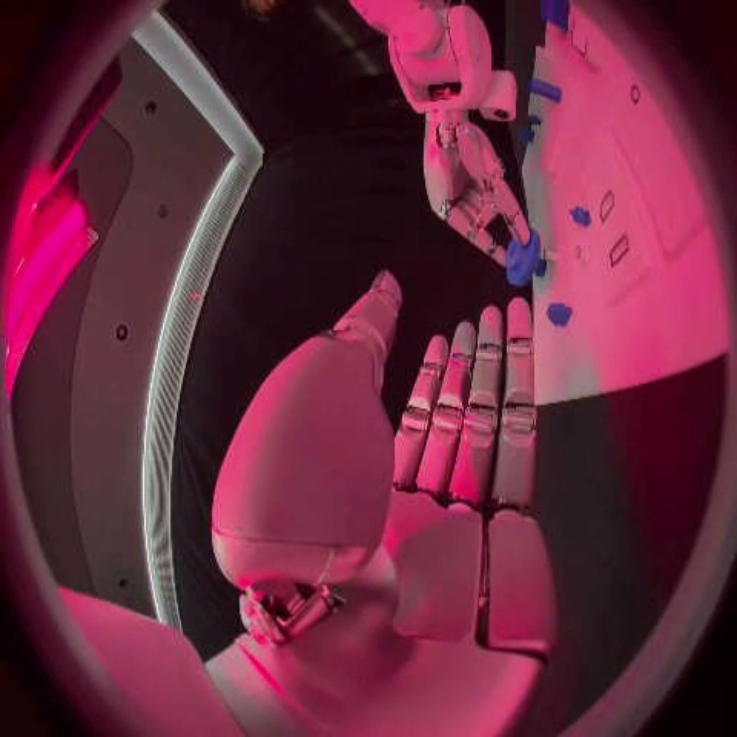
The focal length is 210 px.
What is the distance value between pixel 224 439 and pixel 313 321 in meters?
0.64

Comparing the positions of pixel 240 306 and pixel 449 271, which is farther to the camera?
pixel 240 306

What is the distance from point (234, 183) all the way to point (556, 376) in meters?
2.04

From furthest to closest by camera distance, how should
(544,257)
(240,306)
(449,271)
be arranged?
(240,306) → (449,271) → (544,257)

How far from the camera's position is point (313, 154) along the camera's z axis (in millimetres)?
1097

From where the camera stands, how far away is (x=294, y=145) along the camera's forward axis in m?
1.21

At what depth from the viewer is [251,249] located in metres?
1.02

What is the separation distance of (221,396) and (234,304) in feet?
1.33

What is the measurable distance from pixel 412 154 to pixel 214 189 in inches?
57.57

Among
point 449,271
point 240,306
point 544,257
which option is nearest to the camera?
point 544,257

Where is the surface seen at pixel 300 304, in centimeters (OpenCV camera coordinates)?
(-32.5, -22.0, 84.6)

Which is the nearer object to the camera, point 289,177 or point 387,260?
point 387,260

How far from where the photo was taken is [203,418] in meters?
0.88

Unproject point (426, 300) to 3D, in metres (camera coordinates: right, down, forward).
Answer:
(0.181, -0.196, 0.717)

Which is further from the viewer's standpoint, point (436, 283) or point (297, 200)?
point (297, 200)

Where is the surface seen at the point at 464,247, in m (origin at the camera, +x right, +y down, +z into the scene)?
(0.345, -0.374, 0.713)

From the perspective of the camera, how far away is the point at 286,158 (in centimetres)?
118.1

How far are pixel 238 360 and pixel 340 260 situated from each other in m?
0.61

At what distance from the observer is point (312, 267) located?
2.851ft

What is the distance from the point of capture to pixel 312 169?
105.3cm

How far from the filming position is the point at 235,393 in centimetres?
85.0

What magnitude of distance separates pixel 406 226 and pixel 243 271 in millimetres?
912

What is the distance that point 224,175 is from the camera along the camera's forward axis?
1.11 metres
